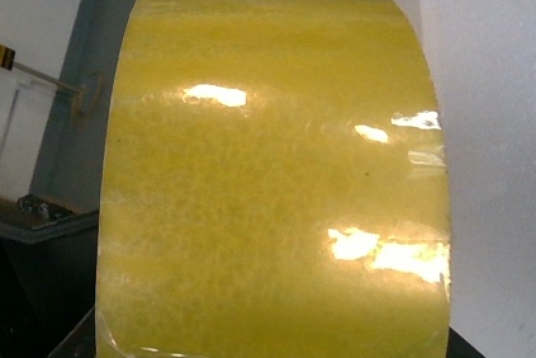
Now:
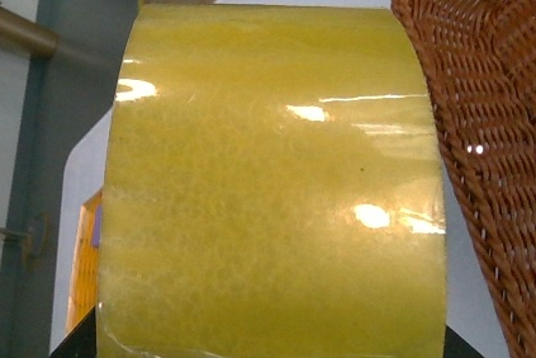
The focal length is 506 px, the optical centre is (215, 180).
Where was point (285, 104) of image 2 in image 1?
moved
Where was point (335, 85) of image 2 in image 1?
moved
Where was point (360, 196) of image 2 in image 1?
moved
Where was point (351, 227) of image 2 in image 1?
moved
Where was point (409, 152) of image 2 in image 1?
moved
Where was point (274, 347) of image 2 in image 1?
moved
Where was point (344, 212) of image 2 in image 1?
moved
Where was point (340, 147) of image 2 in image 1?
moved
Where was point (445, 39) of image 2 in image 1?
out of view
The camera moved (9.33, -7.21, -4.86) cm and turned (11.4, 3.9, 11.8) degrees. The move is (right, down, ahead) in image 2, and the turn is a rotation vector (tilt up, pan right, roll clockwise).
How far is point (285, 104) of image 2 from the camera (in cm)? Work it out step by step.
Match in image 1: it moved, so can't triangulate
Depth by eye ≈ 7.3 cm
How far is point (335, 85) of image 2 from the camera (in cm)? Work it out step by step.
Match in image 1: it moved, so can't triangulate
Depth by eye ≈ 7.5 cm
